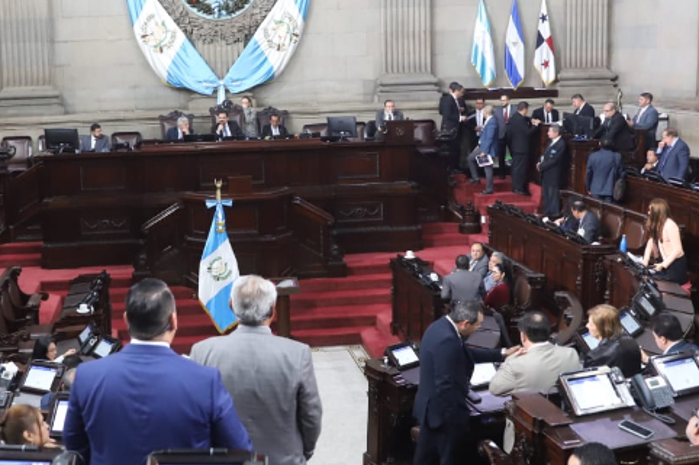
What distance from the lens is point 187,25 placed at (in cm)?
1640

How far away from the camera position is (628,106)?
1750 cm

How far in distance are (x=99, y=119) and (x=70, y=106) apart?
1.88ft

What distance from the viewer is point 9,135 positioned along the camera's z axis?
15.6 meters

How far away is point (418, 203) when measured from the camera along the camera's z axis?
44.3ft

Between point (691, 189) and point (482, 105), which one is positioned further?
point (482, 105)

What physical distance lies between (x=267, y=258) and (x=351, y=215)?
1789 millimetres

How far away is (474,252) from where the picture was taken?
9.76 meters

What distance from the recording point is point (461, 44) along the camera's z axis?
1751 cm

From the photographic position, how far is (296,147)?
1283cm

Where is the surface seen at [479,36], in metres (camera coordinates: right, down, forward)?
(2.28, -3.48, 17.24)

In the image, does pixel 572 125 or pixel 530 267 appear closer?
pixel 530 267

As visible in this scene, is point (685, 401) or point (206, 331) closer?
point (685, 401)

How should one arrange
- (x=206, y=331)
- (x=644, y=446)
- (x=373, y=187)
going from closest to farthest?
1. (x=644, y=446)
2. (x=206, y=331)
3. (x=373, y=187)

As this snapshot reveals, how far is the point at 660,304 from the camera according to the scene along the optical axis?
775cm

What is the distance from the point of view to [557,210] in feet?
42.8

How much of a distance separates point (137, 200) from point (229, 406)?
9490 mm

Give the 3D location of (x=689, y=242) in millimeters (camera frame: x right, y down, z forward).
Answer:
(3769, 108, 11124)

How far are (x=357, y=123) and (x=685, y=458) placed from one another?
1197cm

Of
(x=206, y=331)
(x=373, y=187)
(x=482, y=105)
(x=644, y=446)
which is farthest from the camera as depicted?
(x=482, y=105)

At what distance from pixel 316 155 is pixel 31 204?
3993mm

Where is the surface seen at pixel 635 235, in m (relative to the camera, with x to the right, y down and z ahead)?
(3.01, 0.03, 10.49)

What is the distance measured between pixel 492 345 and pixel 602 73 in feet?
36.5
